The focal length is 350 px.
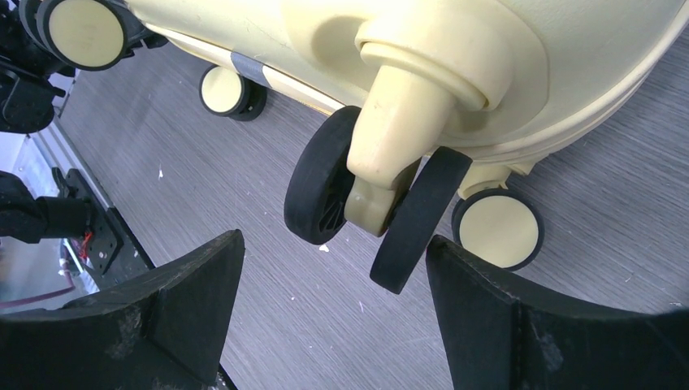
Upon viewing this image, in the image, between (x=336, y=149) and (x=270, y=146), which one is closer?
(x=336, y=149)

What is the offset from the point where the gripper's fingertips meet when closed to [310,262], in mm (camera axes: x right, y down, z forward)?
(-26, 44, 198)

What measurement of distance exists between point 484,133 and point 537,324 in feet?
0.302

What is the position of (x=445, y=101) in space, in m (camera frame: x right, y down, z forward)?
(0.031, -0.029, 0.102)

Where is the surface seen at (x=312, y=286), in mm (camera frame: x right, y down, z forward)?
(-27, 85, 344)

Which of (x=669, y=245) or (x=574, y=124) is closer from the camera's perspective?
(x=574, y=124)

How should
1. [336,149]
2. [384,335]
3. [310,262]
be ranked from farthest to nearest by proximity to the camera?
[310,262] → [384,335] → [336,149]

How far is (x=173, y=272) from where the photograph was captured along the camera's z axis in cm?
9.8

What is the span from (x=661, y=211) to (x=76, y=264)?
0.727 m

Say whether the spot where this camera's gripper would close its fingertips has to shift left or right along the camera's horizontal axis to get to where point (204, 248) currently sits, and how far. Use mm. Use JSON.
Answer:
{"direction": "left", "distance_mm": 44}

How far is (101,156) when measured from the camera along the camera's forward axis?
0.558 meters

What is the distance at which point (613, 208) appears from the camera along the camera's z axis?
0.232 m

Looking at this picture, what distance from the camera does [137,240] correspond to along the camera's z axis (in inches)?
19.69

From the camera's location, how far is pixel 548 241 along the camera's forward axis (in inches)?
9.84

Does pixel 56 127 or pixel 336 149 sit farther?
pixel 56 127

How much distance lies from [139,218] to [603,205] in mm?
531

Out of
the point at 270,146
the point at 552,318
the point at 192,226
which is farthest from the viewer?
the point at 192,226

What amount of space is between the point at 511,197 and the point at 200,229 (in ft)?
1.144

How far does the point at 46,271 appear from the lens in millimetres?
613

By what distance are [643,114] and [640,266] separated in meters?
0.100

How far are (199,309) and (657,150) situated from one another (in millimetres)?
281

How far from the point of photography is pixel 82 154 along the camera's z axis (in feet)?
1.939

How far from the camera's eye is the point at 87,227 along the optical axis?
532 millimetres

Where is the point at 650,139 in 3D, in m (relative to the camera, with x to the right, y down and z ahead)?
(0.201, -0.039, 0.226)

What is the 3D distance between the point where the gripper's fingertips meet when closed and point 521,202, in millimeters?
144

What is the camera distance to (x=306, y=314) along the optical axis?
1.130 ft

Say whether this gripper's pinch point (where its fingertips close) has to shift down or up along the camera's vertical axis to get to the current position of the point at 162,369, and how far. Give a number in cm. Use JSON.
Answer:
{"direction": "down", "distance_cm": 2.2}
